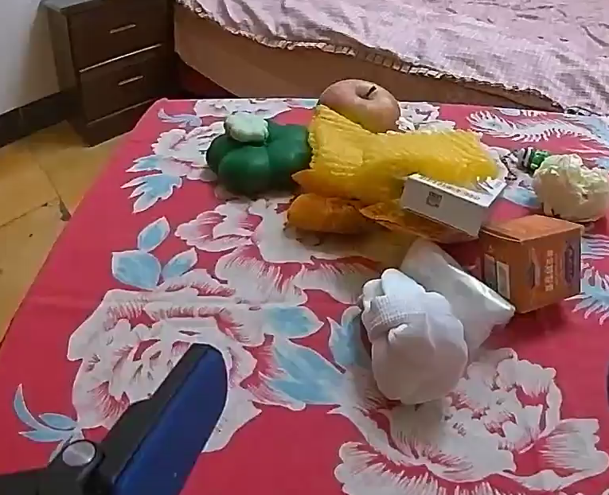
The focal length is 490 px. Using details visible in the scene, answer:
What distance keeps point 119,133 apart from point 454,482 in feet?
5.678

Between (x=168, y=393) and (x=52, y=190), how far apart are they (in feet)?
5.113

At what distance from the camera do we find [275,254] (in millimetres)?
332

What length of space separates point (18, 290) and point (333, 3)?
109.7cm

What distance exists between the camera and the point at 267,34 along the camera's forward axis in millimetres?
1230

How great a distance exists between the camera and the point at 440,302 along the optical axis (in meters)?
0.241

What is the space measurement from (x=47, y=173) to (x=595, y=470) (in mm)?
1711

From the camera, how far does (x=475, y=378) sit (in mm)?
246

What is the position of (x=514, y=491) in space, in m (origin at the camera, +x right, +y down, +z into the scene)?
(0.090, 0.116, 0.192)

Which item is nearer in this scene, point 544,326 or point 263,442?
point 263,442

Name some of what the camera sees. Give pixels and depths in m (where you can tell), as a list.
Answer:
- nightstand (116, 53): 1.511 m
- red flowered cloth (347, 483): 0.207 m
- cream crumpled wad (574, 185): 0.320 m
- clear plastic bag (462, 288)
- orange box (534, 260): 0.248 m
- white carton (450, 200): 0.260 m

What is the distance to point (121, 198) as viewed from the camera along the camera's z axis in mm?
392

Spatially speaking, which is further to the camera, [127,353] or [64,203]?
[64,203]

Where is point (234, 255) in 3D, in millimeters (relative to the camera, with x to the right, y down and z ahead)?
(-48, 6, 333)

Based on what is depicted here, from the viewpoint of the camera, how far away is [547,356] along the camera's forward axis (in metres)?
0.251

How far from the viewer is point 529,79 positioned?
811mm

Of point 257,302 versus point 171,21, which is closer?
point 257,302

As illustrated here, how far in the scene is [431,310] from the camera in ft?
0.761
